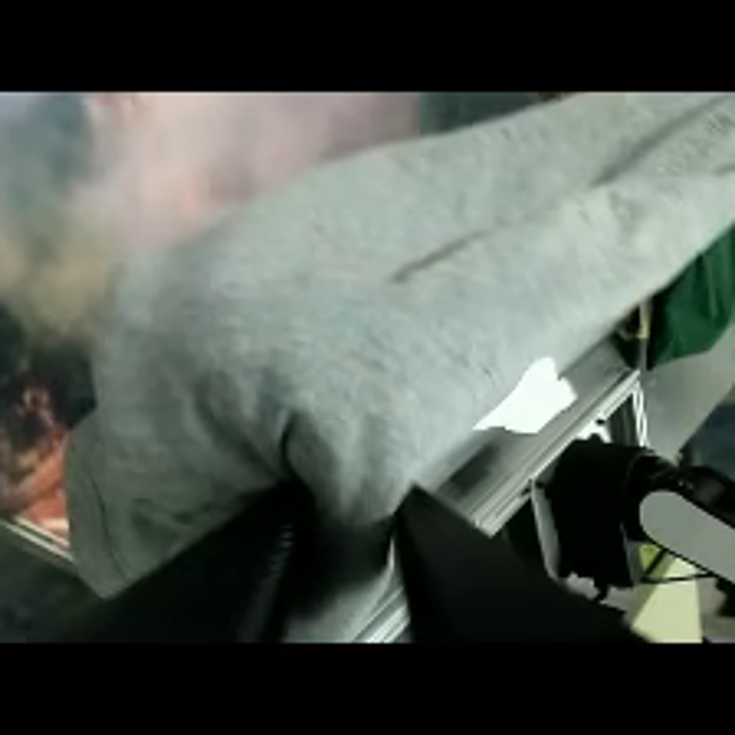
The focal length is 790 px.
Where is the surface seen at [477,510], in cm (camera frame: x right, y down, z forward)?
(12.1, 11.7, 70.5)

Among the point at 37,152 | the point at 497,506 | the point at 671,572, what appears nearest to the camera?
the point at 37,152

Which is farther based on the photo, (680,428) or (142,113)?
(680,428)

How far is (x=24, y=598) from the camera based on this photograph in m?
0.414

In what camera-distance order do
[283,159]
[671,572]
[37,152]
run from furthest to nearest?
[671,572], [283,159], [37,152]

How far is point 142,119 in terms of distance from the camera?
44.3 cm

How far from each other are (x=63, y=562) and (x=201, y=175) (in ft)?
0.779

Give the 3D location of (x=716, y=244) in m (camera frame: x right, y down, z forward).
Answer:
(0.412, -0.150, 0.867)

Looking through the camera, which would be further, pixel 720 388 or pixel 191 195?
pixel 720 388

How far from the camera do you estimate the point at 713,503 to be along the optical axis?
68.1 cm

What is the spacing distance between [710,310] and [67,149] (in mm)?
754

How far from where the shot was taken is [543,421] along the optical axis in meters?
0.793

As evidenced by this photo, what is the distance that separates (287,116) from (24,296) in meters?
0.214

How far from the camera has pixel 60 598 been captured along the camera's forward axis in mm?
428

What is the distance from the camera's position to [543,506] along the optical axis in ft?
2.478

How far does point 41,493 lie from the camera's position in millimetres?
414

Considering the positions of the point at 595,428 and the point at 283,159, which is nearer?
the point at 283,159

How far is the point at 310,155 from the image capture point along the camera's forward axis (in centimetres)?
53.5

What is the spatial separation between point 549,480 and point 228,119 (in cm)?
46.5

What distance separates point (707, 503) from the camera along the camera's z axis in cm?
67.6

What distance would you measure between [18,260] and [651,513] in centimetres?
56.1

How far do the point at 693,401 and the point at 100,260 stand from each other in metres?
0.890

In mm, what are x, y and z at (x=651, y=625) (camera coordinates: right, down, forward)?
(369, 294, 942)
